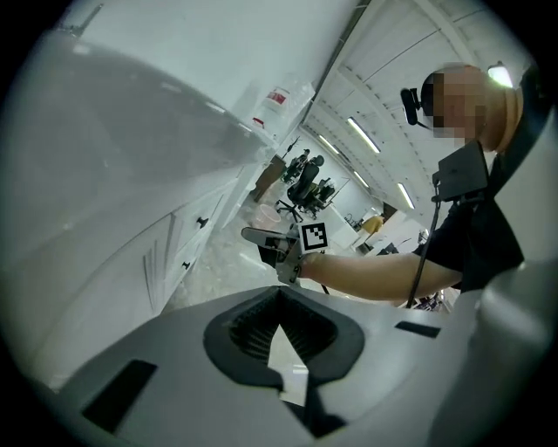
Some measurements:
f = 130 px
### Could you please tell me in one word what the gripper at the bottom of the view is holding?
Nothing

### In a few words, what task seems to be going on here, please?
Demonstrating motions with hand-held grippers

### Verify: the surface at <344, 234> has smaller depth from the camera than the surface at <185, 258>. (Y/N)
N

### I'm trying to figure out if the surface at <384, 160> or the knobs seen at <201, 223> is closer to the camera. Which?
the knobs seen at <201, 223>

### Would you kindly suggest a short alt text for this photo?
Tilted wrist-camera view of a person beside white drawers

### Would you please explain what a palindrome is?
A palindrome is a word or phrase that reads the same forwards and backwards.

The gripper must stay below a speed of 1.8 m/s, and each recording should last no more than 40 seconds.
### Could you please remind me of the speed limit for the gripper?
The gripper must stay below 1.8 m/s.

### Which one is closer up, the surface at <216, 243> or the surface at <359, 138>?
the surface at <216, 243>

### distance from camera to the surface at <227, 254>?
39.9 inches

